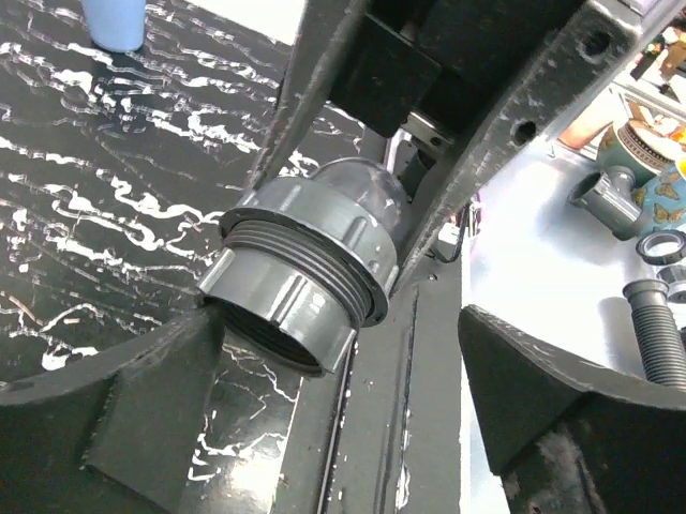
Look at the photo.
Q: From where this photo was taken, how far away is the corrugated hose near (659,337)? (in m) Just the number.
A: 0.526
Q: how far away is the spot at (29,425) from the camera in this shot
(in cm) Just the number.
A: 5.9
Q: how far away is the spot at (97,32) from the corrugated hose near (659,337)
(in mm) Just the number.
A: 804
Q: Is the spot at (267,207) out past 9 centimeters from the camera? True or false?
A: true
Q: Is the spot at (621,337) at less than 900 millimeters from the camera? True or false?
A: true
